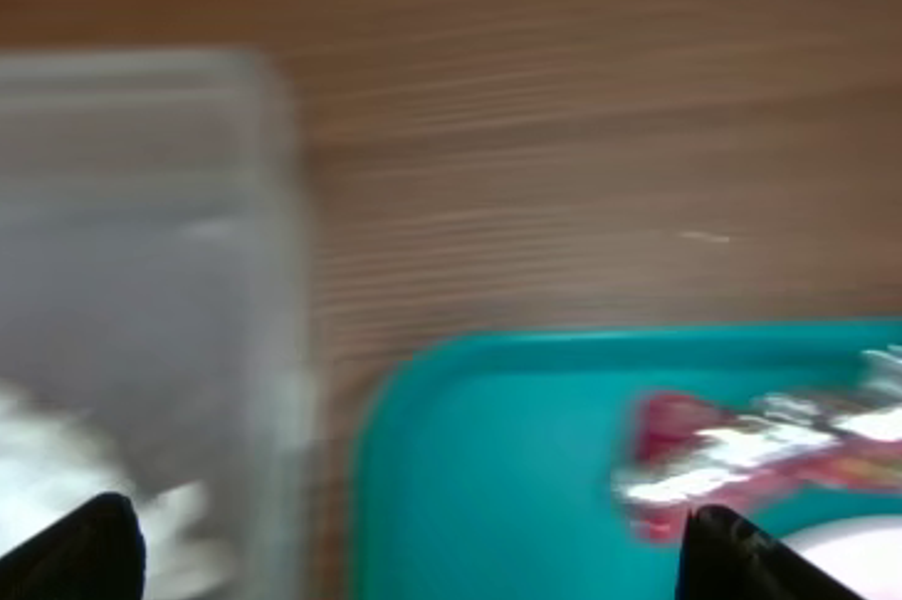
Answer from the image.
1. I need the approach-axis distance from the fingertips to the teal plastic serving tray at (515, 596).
0.125 meters
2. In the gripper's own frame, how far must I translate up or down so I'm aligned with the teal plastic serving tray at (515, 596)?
Down: 0.155 meters
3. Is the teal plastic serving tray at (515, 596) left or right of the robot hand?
Right
